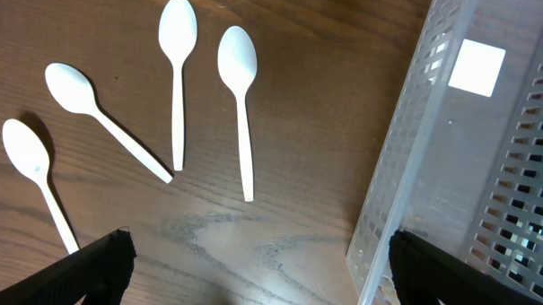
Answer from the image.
Question: If someone blew on the white spoon at (179,26) from the side facing away from the middle of the photo, which way would it drift in the image, right or left?
Answer: right

Question: Does the part of the white container at (456,187) fall inside the right half of the frame?
Answer: yes

